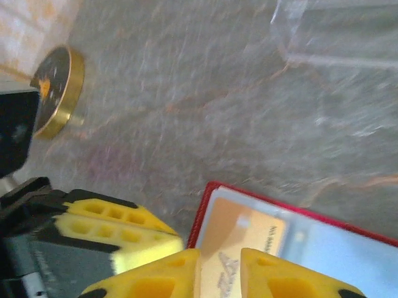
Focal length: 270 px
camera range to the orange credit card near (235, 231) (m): 0.18
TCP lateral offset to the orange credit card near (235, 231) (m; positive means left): -0.01
